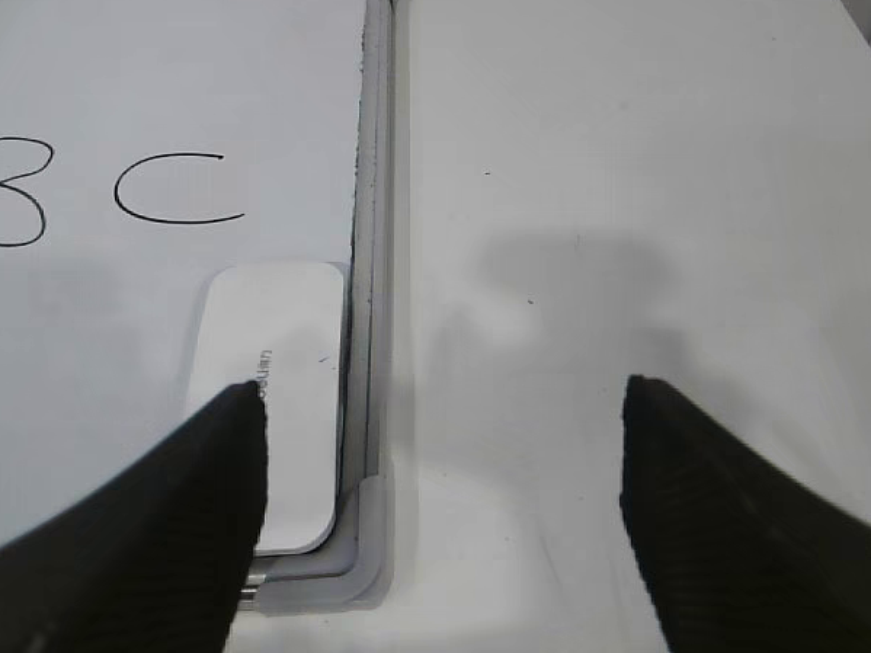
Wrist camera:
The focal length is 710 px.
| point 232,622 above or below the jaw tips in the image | below |
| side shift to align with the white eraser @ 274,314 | left 7.1 cm |
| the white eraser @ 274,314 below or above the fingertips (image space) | above |
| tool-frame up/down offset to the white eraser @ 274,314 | down 7.3 cm |
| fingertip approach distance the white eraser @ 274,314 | 18.3 cm |
